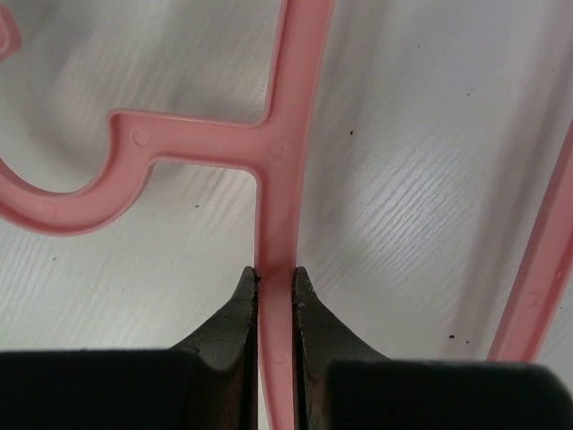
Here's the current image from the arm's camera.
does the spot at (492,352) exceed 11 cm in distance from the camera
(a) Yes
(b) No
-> a
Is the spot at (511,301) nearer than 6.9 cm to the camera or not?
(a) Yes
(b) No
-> b
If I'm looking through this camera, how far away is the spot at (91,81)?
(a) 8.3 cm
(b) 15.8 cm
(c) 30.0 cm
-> b
